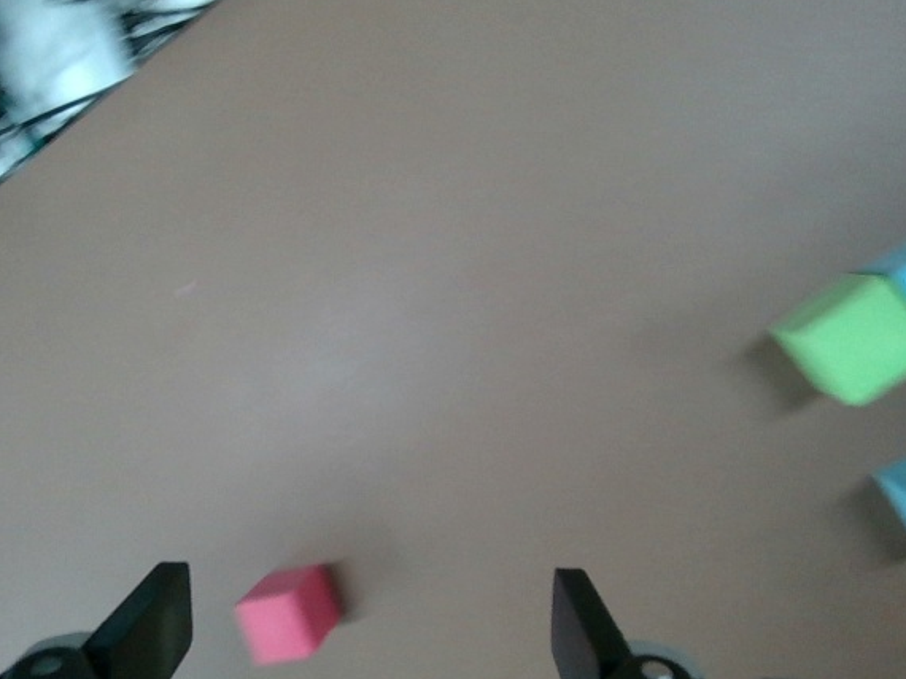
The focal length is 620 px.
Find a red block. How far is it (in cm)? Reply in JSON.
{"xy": [290, 614], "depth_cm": 53.2}
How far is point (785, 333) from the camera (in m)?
0.430
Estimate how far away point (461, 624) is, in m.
0.551
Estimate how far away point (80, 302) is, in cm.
60.8
